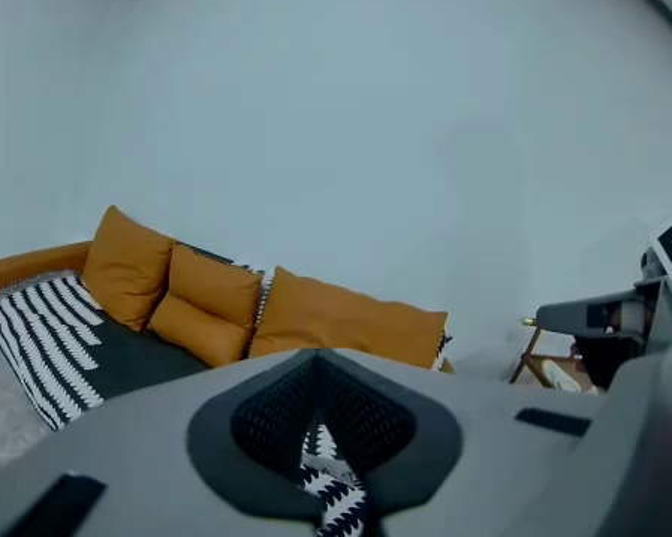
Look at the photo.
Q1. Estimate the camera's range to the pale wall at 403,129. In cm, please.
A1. 58.5 cm.

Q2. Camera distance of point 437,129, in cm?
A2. 57.2 cm.

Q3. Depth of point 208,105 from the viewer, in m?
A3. 0.615 m.

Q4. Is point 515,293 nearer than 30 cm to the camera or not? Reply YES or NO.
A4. NO.

